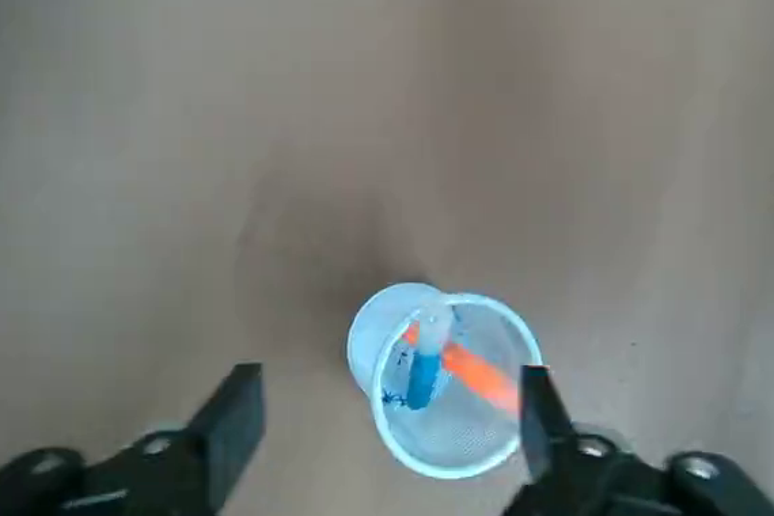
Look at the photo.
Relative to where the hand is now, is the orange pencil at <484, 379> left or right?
right

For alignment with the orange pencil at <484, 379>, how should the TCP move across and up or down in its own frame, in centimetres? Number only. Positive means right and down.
[4.1, 6.1]

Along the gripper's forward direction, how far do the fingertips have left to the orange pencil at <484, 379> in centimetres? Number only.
13.1

